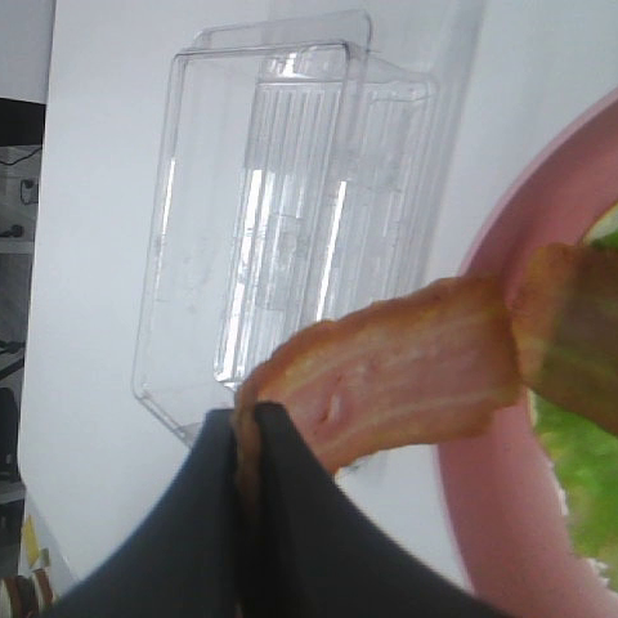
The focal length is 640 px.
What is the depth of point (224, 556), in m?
0.073
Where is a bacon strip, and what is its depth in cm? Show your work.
Pixel: (578, 308)
Opposite edges: (579, 247), (579, 413)
Span in the image = 413 − 247 = 166 px
Physical span ≈ 4.6 cm
Depth = focal length × physical span ÷ span in the image = 640 × 4.6 ÷ 166 = 17.7 cm
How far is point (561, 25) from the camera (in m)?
0.215
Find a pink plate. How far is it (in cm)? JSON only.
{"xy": [524, 569], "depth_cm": 20.5}
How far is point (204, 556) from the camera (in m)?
0.071
